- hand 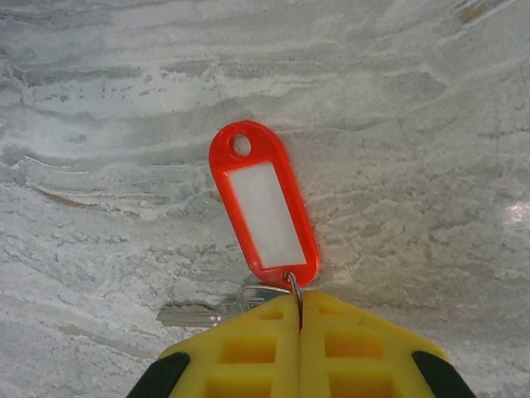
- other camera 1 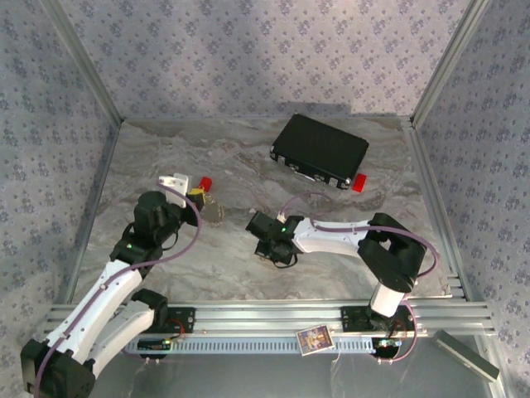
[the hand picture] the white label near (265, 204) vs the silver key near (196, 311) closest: white label
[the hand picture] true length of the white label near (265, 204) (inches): 1.1
